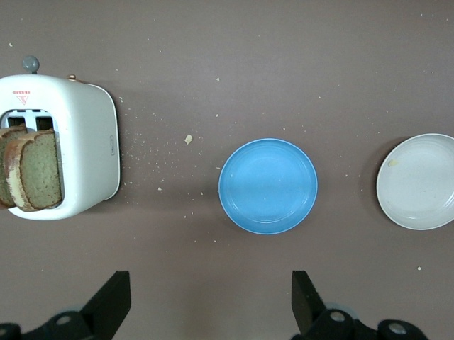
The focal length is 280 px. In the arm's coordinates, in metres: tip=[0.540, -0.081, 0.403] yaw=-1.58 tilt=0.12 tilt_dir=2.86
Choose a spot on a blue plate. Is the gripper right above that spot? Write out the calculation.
Blue plate: pixel (268, 176)
Going straight down, the gripper lands at: (230, 164)
Gap right in the image ≈ 0.077 m
Gap up in the image ≈ -0.028 m
Image right, in the arm's axes = (cos(yaw), sin(yaw)) = (cos(-1.58), sin(-1.58)) = (-0.009, -1.000)
Image up, in the arm's axes = (-sin(yaw), cos(yaw)) = (1.000, -0.009)
Move = gap right × image right + gap up × image up = 0.077 × (-0.009, -1.000) + (-0.028) × (1.000, -0.009) = (-0.029, -0.077) m
Target = tip + move = (0.540, -0.081) + (-0.029, -0.077) = (0.511, -0.158) m
Distance to move = √((-0.029)² + (-0.077)²) = 0.082 m
Lined up (within 0.02 m)? 0.082 ≥ 0.02, so no
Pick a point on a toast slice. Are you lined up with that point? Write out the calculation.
Toast slice: pixel (30, 159)
Going straight down, the gripper lands at: (230, 164)
Gap right in the image ≈ -0.256 m
Gap up in the image ≈ 0.044 m
Image right, in the arm's axes = (cos(yaw), sin(yaw)) = (cos(-1.58), sin(-1.58)) = (-0.009, -1.000)
Image up, in the arm's axes = (-sin(yaw), cos(yaw)) = (1.000, -0.009)
Move = gap right × image right + gap up × image up = -0.256 × (-0.009, -1.000) + 0.044 × (1.000, -0.009) = (0.046, 0.256) m
Target = tip + move = (0.540, -0.081) + (0.046, 0.256) = (0.586, 0.175) m
Distance to move = √(0.046² + 0.256²) = 0.260 m
Lined up (within 0.02 m)? 0.260 ≥ 0.02, so no
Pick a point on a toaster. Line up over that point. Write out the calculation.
Toaster: pixel (72, 106)
Going straight down, the gripper lands at: (230, 164)
Gap right in the image ≈ -0.230 m
Gap up in the image ≈ 0.114 m
Image right, in the arm's axes = (cos(yaw), sin(yaw)) = (cos(-1.58), sin(-1.58)) = (-0.009, -1.000)
Image up, in the arm's axes = (-sin(yaw), cos(yaw)) = (1.000, -0.009)
Move = gap right × image right + gap up × image up = -0.230 × (-0.009, -1.000) + 0.114 × (1.000, -0.009) = (0.116, 0.229) m
Target = tip + move = (0.540, -0.081) + (0.116, 0.229) = (0.656, 0.148) m
Distance to move = √(0.116² + 0.229²) = 0.257 m
Lined up already (within 0.02 m)? 0.257 ≥ 0.02, so no
